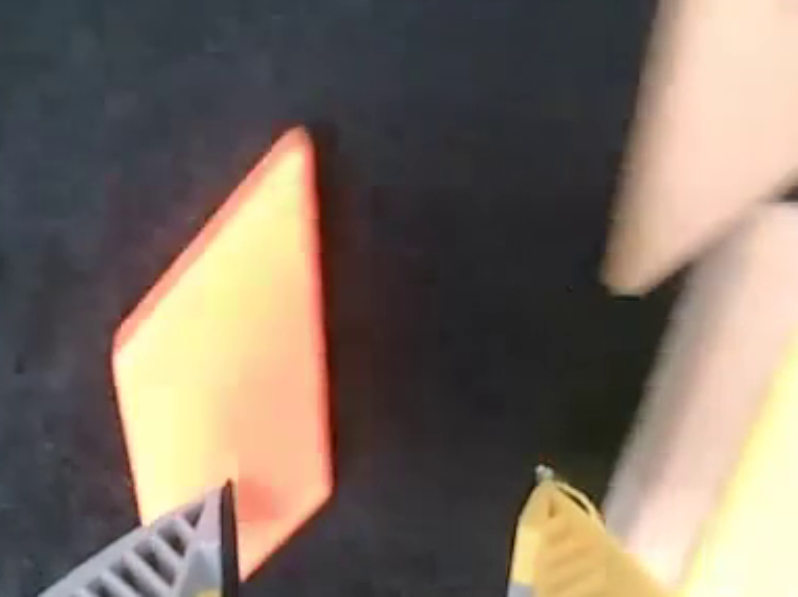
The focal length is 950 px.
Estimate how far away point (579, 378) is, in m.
0.119
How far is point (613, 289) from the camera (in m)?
0.115
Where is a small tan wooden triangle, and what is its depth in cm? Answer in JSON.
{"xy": [732, 84], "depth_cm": 10.6}
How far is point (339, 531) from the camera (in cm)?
12.8
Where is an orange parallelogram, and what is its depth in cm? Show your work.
Pixel: (230, 376)
Edge pixels: (111, 361), (326, 349)
Apparent size = √((326 - 111)² + (361 - 349)²) = 215 px
Actual size ≈ 2.7 cm
Depth = focal length × actual size / apparent size = 950 × 2.7 / 215 = 11.9 cm
